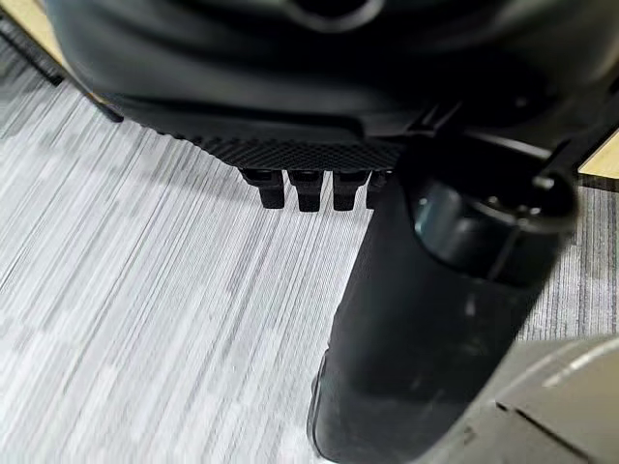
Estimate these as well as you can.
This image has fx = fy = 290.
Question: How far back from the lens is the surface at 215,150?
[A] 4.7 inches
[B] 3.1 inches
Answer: [B]

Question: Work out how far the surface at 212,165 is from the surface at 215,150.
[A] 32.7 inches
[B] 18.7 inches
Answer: [A]

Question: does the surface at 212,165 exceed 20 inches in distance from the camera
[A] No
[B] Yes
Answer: [B]

